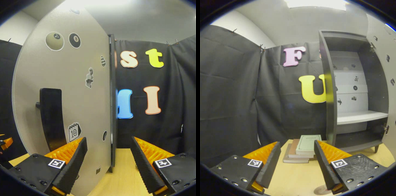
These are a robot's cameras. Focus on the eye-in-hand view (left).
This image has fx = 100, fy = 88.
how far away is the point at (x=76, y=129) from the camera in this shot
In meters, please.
Around 0.204 m.
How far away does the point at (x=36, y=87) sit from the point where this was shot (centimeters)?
Around 12.6 cm.
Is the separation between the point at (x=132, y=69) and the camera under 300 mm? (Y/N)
N.
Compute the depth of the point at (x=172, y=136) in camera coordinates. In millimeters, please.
Around 616 mm.
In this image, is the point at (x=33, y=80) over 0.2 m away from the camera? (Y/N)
N.
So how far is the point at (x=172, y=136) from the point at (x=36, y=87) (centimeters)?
Around 101.4 cm.
